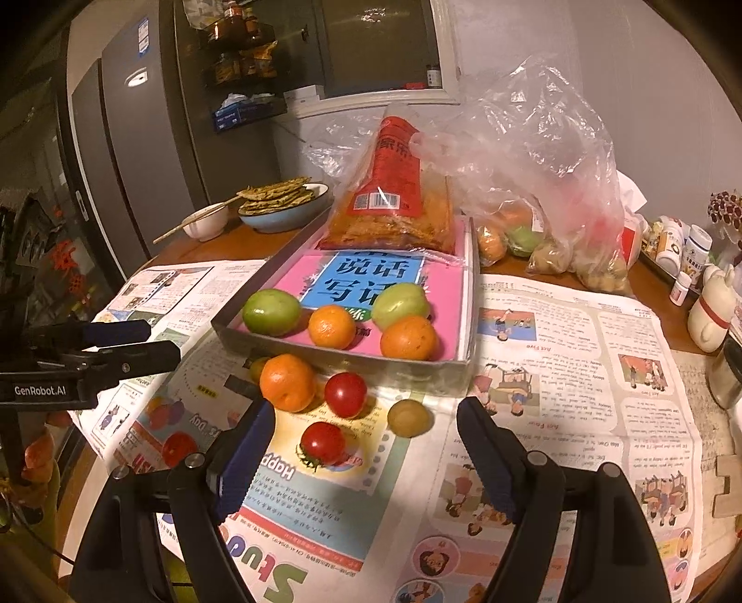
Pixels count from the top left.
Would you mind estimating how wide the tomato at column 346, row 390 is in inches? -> 1.1 in.
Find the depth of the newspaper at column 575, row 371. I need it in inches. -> 7.6 in.
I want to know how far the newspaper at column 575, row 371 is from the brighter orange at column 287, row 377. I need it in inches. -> 9.1 in.
